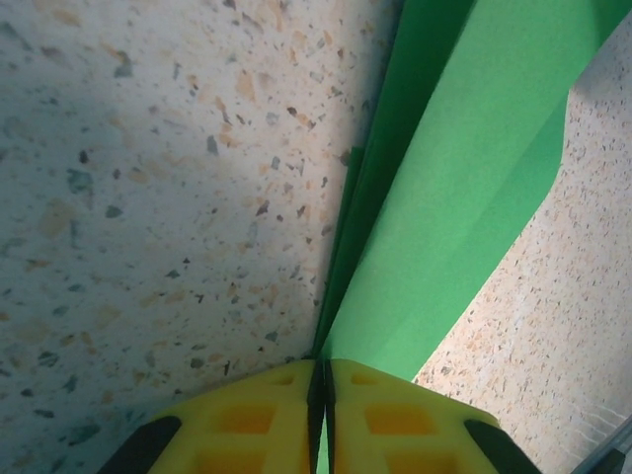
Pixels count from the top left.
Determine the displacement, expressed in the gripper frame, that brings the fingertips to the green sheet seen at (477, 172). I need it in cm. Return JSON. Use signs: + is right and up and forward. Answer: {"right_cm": 4.5, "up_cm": 3.9, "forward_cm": 4.0}
